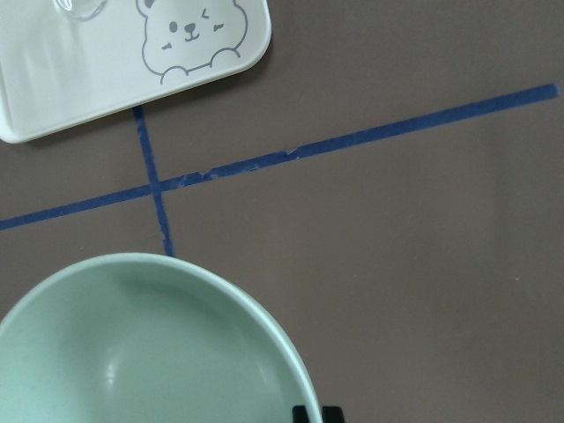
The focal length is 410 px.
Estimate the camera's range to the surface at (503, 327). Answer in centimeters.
Roughly 30 centimeters from the viewpoint.
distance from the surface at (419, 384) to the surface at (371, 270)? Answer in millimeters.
Straight line: 96 millimeters.
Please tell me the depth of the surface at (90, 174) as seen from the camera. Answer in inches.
It's about 16 inches away.
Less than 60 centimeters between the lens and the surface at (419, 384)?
yes
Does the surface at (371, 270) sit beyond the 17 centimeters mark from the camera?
yes
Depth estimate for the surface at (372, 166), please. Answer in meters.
The surface at (372, 166) sits about 0.32 meters away.
